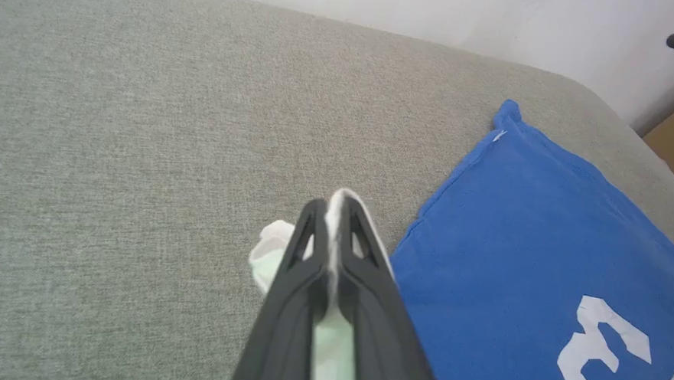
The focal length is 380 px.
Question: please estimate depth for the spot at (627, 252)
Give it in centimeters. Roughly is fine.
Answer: approximately 32 cm

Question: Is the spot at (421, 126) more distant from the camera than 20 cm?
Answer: yes

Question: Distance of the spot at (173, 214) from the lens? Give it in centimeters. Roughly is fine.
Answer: approximately 20 cm

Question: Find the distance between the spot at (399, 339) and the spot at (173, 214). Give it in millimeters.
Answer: approximately 167 mm

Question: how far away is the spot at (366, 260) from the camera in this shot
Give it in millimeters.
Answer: approximately 85 mm

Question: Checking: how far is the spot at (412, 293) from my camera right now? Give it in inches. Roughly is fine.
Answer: approximately 9 in

